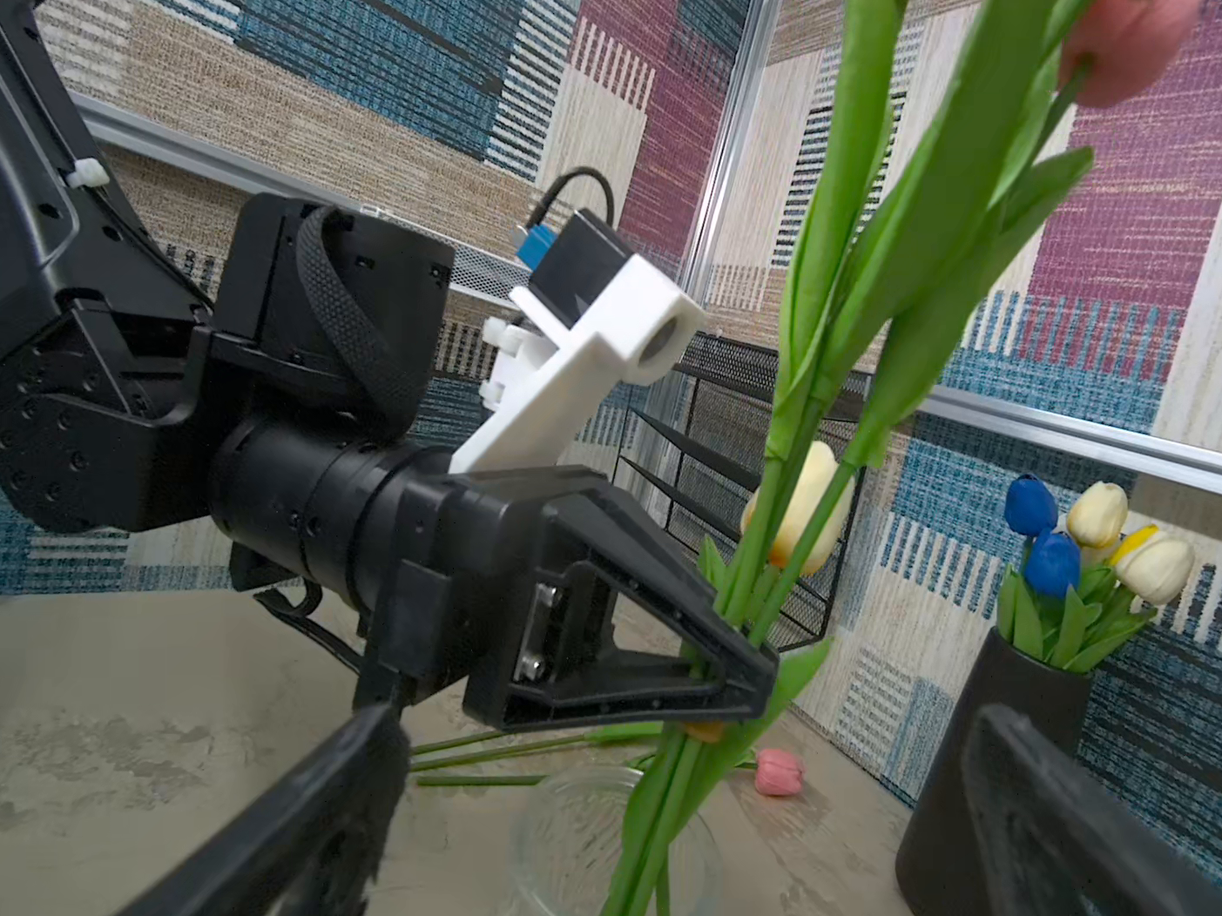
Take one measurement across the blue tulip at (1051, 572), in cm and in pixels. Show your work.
Actual span ≈ 4.3 cm
Edges: (1042, 595), (1067, 535)
Span in pixels = sqrt((1067 - 1042)^2 + (595 - 535)^2) = 65 px
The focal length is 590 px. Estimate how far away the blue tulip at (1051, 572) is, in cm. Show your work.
Distance = focal length * actual span / span in pixels = 590 * 4.3 / 65 = 39.0 cm
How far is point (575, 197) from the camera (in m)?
0.830
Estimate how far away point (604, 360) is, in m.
0.186
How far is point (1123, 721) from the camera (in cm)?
51.1
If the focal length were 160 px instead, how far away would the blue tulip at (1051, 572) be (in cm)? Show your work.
Distance = focal length * actual span / span in pixels = 160 * 4.3 / 65 = 10.6 cm
